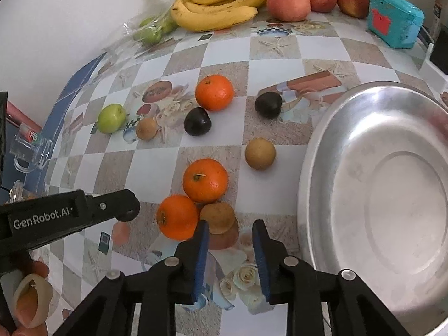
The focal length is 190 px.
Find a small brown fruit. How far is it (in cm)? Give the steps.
Pixel: (260, 150)
Edge pixels: (253, 168), (266, 139)
Span in the image = sqrt((266 - 253)**2 + (168 - 139)**2) = 32 px
Physical span ~ 2.5 cm
Depth = focal length * physical span / span in the image = 190 * 2.5 / 32 = 14.8 cm
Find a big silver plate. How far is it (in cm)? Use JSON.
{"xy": [389, 198], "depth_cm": 12.3}
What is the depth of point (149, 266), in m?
0.160
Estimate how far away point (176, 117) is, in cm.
21.5
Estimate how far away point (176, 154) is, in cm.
19.6
